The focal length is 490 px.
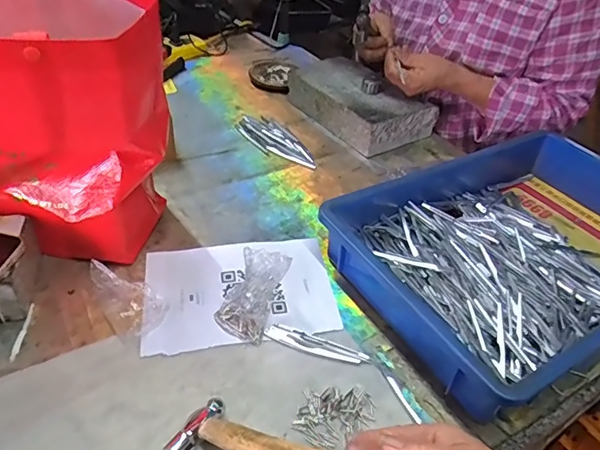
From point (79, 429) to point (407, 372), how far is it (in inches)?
12.12

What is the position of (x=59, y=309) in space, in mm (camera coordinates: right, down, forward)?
(-257, 90, 515)

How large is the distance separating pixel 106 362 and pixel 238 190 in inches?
11.93

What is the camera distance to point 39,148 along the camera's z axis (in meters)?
0.444

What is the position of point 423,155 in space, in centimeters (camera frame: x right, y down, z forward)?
(20.0, -11.2, 79.0)

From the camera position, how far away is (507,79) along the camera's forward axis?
2.533 ft

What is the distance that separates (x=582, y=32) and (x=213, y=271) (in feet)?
2.008

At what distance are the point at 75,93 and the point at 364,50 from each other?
527 mm

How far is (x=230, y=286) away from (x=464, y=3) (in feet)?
1.928

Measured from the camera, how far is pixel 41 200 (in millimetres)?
516

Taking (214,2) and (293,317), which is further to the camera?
(214,2)

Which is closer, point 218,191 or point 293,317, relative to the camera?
point 293,317

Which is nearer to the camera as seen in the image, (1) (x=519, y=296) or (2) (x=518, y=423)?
(2) (x=518, y=423)

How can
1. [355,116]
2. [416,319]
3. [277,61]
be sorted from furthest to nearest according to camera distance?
[277,61] → [355,116] → [416,319]

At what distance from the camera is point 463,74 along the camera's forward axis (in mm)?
757

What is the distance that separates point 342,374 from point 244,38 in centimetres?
85.6

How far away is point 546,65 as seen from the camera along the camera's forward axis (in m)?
0.749

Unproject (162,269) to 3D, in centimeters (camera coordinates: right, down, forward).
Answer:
(-15.8, 5.1, 55.6)

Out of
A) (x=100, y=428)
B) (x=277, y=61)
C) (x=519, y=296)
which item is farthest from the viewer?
(x=277, y=61)

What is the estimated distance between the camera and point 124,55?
16.05 inches

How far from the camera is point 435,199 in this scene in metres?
0.682

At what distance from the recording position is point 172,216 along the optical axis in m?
0.638

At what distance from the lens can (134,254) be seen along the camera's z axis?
1.838 ft
